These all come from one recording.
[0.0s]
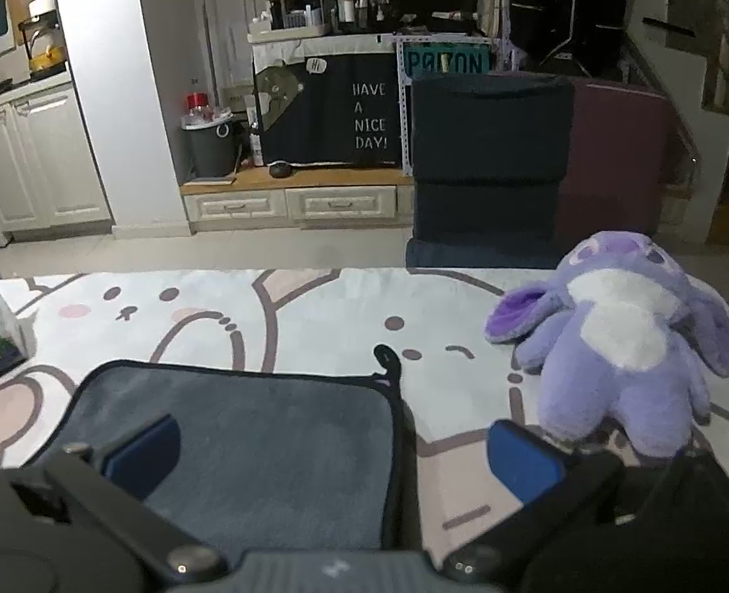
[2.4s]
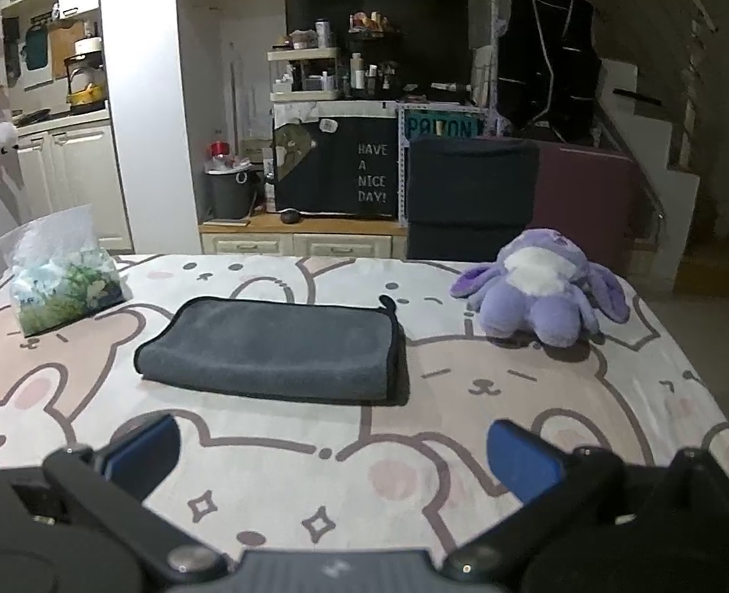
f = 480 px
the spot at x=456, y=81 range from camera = 226.8 cm
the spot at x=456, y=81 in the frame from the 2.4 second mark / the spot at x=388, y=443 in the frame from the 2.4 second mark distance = 226.6 cm
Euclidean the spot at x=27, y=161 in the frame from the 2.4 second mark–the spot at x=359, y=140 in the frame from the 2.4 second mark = 192.0 cm
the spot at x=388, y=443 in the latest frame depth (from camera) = 43.3 cm
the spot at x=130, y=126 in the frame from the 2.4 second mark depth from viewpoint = 207.5 cm
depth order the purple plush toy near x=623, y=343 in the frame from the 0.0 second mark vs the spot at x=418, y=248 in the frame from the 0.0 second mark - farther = The spot at x=418, y=248 in the frame from the 0.0 second mark
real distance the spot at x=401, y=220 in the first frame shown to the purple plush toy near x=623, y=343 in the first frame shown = 177.2 cm
